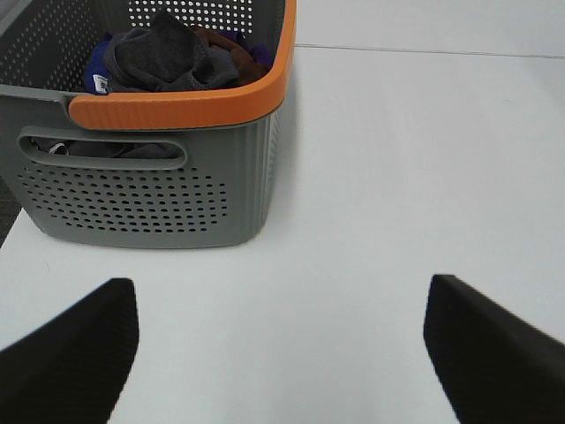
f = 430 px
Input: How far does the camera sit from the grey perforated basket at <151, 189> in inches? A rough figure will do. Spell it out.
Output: fourteen inches
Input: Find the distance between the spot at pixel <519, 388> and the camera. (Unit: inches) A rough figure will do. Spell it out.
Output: three inches
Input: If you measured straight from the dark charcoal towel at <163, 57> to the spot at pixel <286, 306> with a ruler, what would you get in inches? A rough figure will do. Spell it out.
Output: eleven inches
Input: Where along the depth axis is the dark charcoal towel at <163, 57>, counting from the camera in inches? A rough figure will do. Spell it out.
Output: eighteen inches
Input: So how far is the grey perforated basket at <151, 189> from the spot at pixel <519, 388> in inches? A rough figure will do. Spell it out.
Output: twelve inches
